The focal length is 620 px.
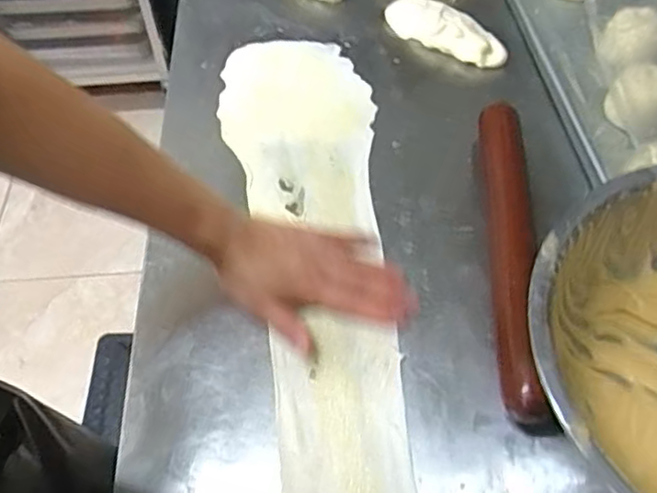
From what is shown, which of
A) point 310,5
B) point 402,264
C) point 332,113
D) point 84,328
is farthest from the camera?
point 84,328

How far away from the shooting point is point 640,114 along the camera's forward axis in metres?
0.626

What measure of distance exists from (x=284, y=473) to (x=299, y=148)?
327mm

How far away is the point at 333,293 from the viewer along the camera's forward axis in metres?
0.511

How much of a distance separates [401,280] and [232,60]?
0.375m

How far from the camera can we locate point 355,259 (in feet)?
1.745

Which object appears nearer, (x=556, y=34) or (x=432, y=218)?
(x=432, y=218)

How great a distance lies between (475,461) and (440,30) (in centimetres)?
49.5

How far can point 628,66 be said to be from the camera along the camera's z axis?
64.0 centimetres

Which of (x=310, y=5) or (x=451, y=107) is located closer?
(x=451, y=107)

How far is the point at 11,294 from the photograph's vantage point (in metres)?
1.624

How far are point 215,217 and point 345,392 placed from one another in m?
0.166

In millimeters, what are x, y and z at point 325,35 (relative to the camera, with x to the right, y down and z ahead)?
(-3, -256, 757)

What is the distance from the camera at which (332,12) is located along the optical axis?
2.635ft

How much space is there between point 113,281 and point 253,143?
1.105 m

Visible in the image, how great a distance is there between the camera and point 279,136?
2.125 ft

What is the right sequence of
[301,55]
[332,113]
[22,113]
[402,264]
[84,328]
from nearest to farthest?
[22,113]
[402,264]
[332,113]
[301,55]
[84,328]

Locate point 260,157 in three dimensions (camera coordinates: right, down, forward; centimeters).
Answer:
(-6.9, -8.9, 62.8)

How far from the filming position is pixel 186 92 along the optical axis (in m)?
0.716

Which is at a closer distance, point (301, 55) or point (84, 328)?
point (301, 55)

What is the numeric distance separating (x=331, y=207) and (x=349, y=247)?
0.064 m

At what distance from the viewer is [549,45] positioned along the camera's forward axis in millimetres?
698

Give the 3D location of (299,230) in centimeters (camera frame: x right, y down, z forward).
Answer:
(-2.6, -1.4, 54.1)
